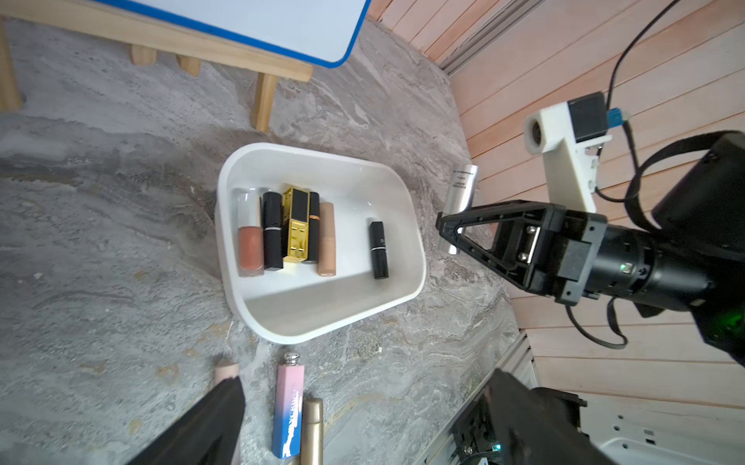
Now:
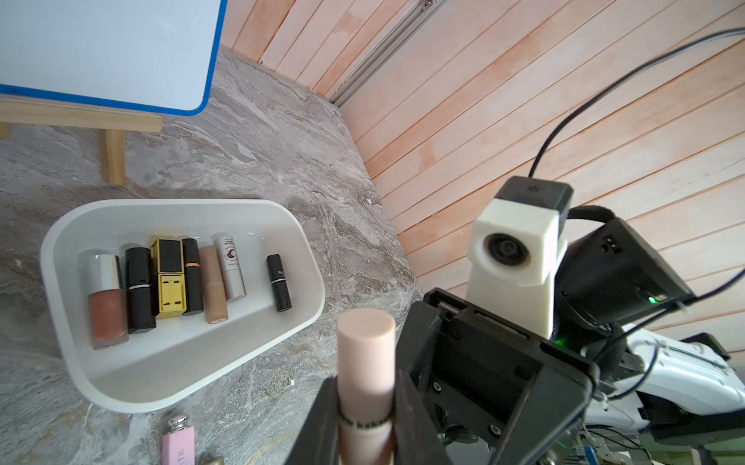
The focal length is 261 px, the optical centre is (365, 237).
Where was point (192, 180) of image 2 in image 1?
[316, 135]
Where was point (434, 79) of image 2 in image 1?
[578, 44]
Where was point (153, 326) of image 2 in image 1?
[281, 266]
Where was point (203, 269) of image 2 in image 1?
[321, 224]
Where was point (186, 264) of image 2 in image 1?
[310, 216]
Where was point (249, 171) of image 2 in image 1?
[362, 134]
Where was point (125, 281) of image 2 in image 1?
[263, 221]
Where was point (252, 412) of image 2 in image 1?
[345, 367]
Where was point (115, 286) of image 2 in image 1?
[258, 224]
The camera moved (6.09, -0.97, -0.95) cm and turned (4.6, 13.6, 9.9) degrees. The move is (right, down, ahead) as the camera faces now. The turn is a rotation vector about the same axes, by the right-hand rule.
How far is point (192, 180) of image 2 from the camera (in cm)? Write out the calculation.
Match in image 1: (316, 135)
Lens distortion: small
Corrected for the turn = (316, 135) rotated by (-4.6, -13.6, -9.9) degrees = (234, 167)
Disparity in x = 234 − 192 = 42 px
Pixels from centre = 234 − 365 = -131 px
Depth = (focal length × move right − pixels from centre × move ahead) / disparity = (261 × 6.09 − (-131) × (-0.95)) / 42 = (1589.49 − 124.45) / 42 = 1465.04 / 42 = 34.9 cm
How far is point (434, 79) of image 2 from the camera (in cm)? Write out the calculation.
Match in image 1: (578, 44)
Lens distortion: small, but non-square pixels can throw off triangulation
Depth ≈ 68.6 cm
